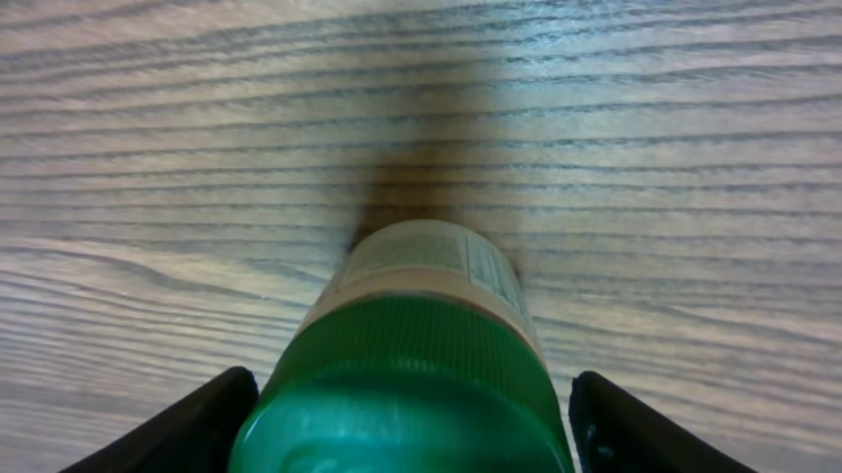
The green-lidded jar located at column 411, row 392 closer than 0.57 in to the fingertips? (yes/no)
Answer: no
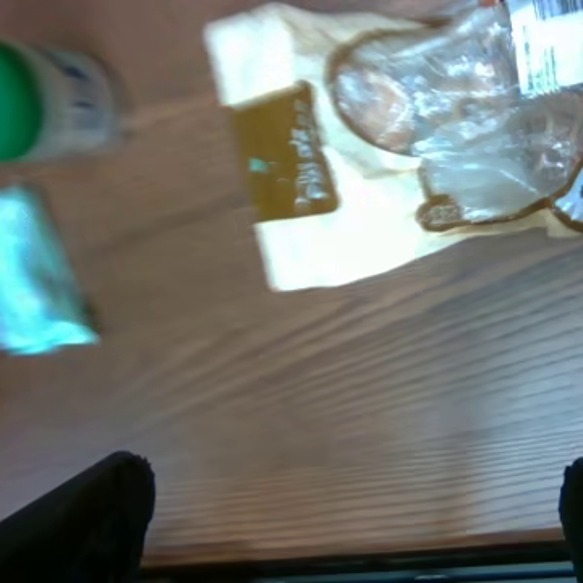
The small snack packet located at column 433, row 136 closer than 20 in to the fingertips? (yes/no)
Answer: yes
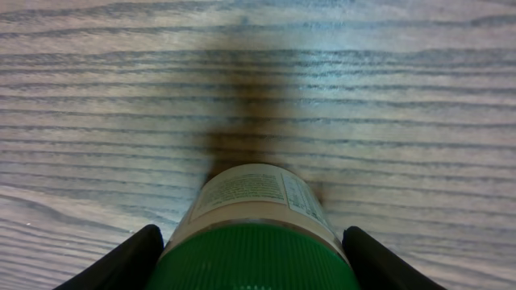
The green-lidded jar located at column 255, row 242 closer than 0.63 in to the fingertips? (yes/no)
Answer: no
